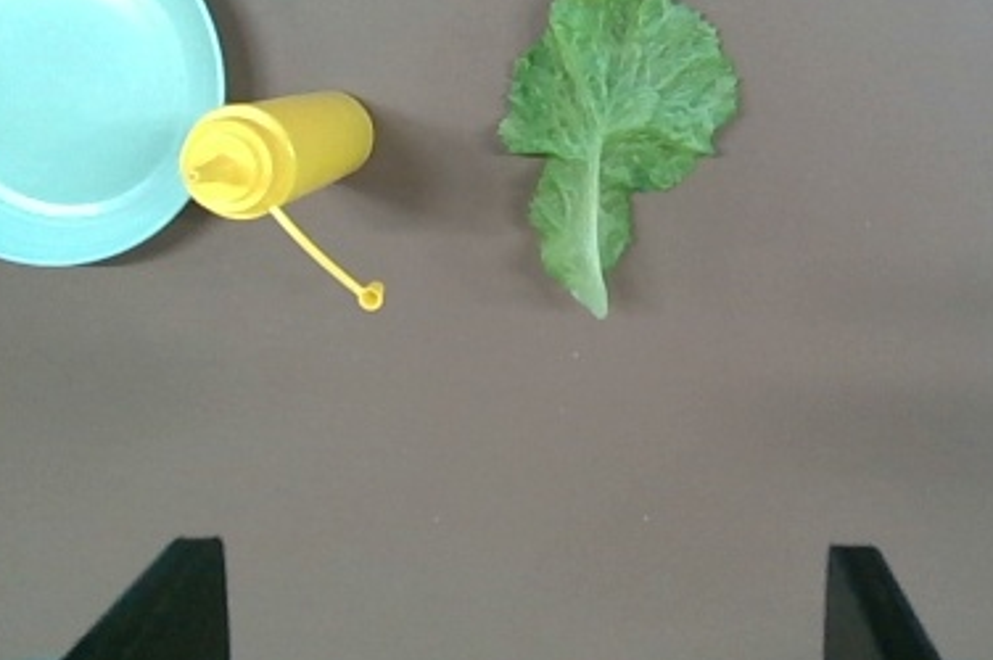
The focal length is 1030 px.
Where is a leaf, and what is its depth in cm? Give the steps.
Pixel: (624, 93)
Opposite edges: (533, 225), (681, 3)
Span in pixels = √((681 - 533)² + (225 - 3)²) = 267 px
Physical span ≈ 13.9 cm
Depth = focal length × physical span / span in pixels = 1030 × 13.9 / 267 = 53.6 cm
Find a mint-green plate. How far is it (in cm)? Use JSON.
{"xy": [30, 46], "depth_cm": 54.3}
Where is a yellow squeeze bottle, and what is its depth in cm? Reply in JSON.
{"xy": [254, 159], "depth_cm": 40.3}
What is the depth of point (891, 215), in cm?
55.3
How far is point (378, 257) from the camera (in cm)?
56.4
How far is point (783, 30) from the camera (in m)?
0.539
